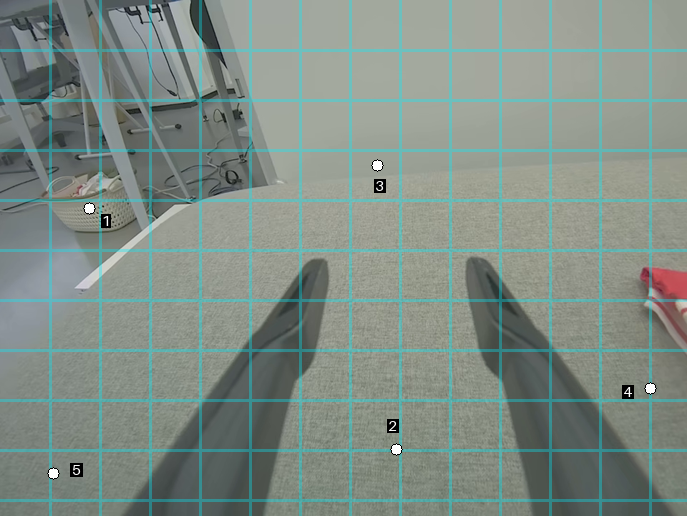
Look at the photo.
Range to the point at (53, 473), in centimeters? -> The scene depth at the point at (53, 473) is 21.9 cm.
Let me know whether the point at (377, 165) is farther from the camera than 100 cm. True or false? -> false
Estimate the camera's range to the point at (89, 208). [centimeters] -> Measured from the camera, the point at (89, 208) is 135.5 cm away.
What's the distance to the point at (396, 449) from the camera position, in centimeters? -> The distance from the camera to the point at (396, 449) is 18.4 cm.
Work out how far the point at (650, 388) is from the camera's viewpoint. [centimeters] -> Relative to the camera, the point at (650, 388) sits at a depth of 16.9 cm.
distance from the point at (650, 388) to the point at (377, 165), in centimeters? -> The distance of the point at (650, 388) from the point at (377, 165) is about 61.2 cm.
